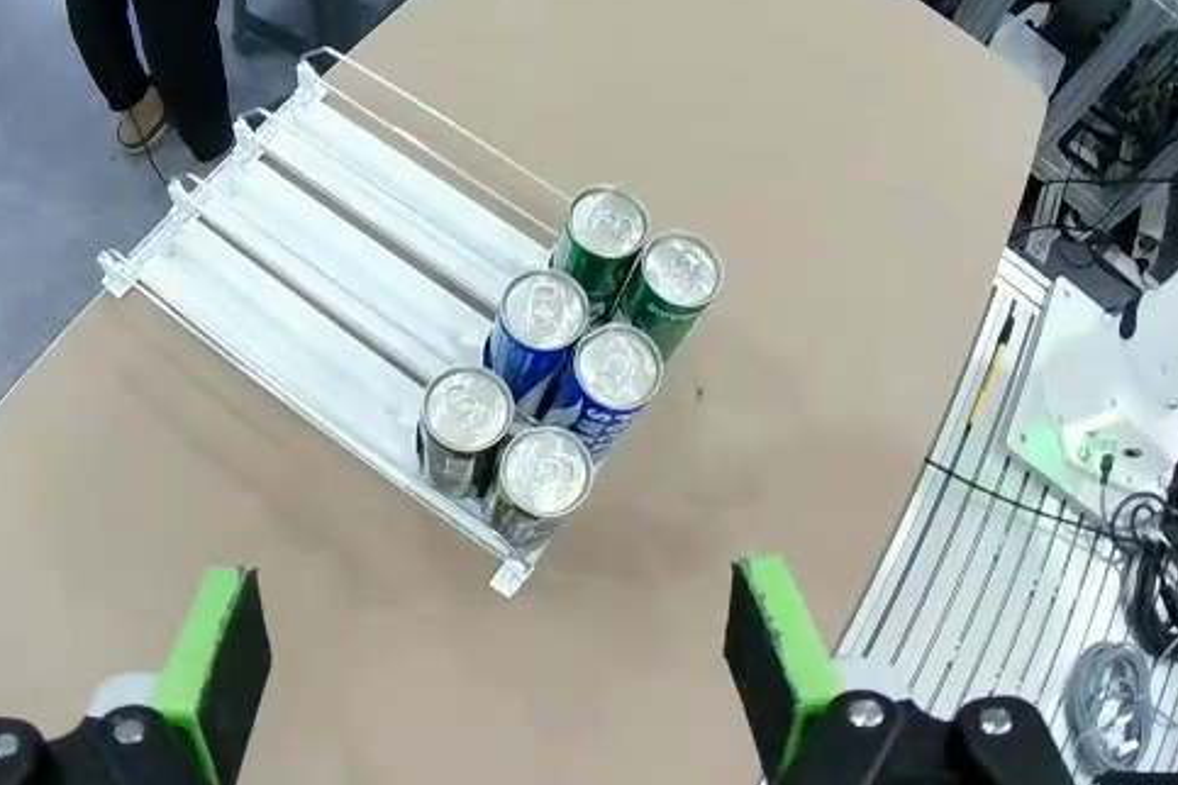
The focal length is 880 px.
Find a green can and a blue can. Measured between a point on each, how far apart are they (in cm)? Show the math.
Green can: at (676, 279), depth ≈ 52.1 cm
Blue can: at (540, 320), depth ≈ 50.0 cm
Offset in the image plane ≈ 8.7 cm
Depth offset = 52.1 - 50.0 = 2.1 cm
Distance = √(offset in the image plane² + depth offset²) = √(8.7² + 2.1²) = 8.9 cm
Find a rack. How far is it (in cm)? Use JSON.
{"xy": [330, 259], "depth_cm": 65.4}
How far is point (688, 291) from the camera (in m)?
0.52
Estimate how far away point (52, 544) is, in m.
0.54
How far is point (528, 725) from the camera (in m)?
0.53
